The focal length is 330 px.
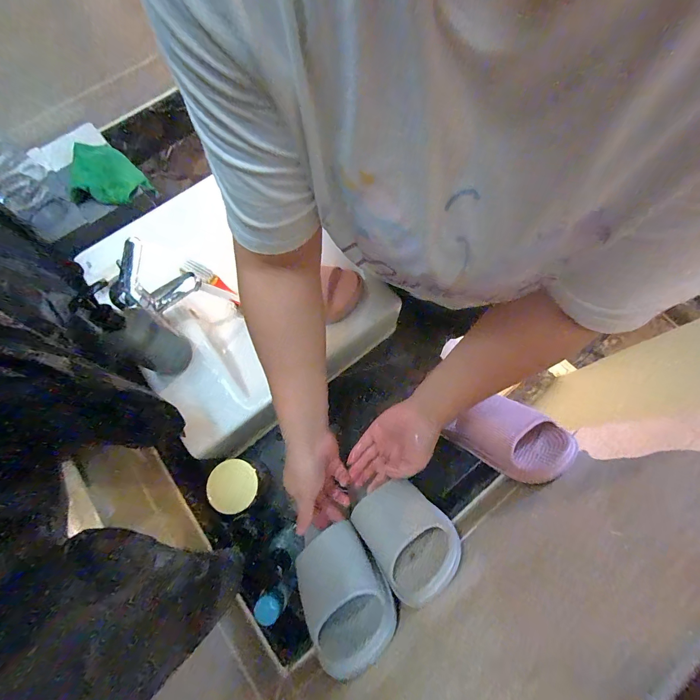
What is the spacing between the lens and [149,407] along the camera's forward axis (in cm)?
49.8

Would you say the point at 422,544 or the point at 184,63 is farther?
the point at 422,544

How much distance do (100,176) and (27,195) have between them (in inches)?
5.27

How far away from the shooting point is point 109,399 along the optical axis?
1.490 ft

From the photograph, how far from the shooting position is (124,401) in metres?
0.471

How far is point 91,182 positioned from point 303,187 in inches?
26.91

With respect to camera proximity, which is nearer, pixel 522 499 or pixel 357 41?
pixel 357 41

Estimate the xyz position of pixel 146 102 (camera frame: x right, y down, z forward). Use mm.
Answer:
(-508, -618, 831)

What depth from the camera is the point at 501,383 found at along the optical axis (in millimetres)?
405

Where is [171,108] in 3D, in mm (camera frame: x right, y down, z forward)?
(-475, -643, 885)

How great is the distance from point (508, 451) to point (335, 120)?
0.428 m

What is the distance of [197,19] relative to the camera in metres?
0.178

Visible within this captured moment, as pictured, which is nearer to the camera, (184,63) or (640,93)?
(640,93)

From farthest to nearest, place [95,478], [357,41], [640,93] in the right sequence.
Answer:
[95,478] → [357,41] → [640,93]

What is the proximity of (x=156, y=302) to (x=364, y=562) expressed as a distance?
0.494 metres

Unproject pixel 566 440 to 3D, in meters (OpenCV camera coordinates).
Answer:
(0.269, 0.113, 0.414)

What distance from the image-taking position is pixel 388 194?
0.254 metres

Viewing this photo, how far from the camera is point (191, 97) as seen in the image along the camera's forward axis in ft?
0.752

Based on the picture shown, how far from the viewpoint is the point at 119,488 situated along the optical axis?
17.83 inches

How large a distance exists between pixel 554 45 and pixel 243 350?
2.005ft

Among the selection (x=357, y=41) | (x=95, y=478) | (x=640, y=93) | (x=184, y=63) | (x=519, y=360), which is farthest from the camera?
(x=95, y=478)

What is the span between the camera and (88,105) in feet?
2.441

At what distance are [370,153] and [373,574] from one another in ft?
1.457
